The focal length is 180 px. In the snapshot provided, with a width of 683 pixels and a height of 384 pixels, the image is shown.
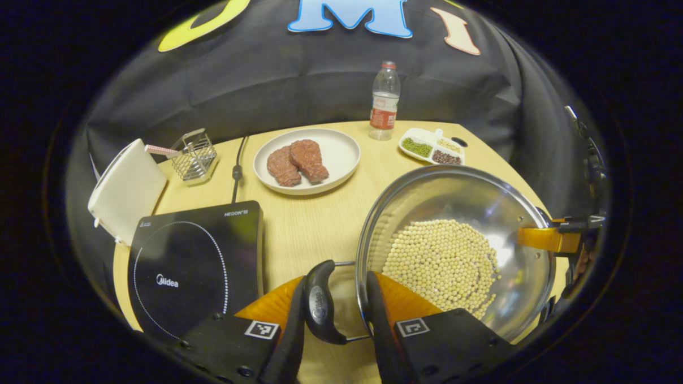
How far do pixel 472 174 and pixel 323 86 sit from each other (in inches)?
14.23

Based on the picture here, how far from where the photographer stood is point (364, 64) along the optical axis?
311 mm

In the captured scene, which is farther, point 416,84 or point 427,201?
point 416,84

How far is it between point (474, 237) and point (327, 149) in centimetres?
30.1

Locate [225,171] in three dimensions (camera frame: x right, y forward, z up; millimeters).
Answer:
(-230, 306, 49)

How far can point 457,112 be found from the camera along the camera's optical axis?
459mm

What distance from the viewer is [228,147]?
1.208 ft

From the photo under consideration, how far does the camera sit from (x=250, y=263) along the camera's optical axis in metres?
0.142

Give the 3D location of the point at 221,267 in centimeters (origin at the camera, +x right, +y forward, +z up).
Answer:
(-11.7, 13.4, -8.5)

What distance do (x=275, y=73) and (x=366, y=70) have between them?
20.2 centimetres

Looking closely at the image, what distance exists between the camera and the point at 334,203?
0.248 m

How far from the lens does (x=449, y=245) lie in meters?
0.182

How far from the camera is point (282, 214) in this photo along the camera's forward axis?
0.768ft

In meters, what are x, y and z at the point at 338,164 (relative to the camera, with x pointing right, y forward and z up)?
(-0.005, 0.300, 0.052)

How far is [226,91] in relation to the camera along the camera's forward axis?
284 mm

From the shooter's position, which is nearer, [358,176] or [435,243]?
[435,243]

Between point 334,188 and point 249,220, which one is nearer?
point 249,220

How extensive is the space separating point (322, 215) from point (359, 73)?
36.4 cm

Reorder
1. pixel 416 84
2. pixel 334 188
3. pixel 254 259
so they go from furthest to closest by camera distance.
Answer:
1. pixel 416 84
2. pixel 334 188
3. pixel 254 259

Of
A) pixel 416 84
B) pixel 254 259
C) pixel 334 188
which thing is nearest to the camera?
pixel 254 259

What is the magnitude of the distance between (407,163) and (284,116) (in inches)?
12.33

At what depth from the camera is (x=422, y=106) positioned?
43.7 cm

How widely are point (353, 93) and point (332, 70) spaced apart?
8.3cm
